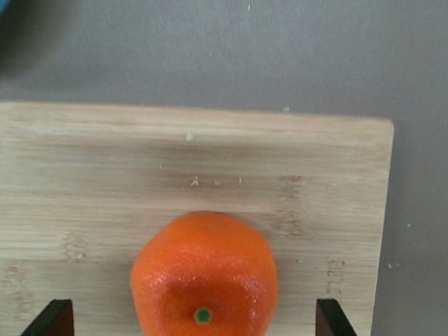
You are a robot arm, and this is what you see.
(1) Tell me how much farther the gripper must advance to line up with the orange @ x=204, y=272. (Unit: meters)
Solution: Around 0.02m to go.
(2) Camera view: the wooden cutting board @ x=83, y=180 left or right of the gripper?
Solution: Left.
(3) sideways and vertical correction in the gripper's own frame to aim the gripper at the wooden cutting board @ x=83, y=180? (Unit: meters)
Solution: It's 0.07m left and 0.04m up.
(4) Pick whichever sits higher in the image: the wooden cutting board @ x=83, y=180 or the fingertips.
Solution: The wooden cutting board @ x=83, y=180 is higher in the image.
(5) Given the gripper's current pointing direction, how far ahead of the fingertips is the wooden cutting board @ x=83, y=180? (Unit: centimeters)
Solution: About 7cm.
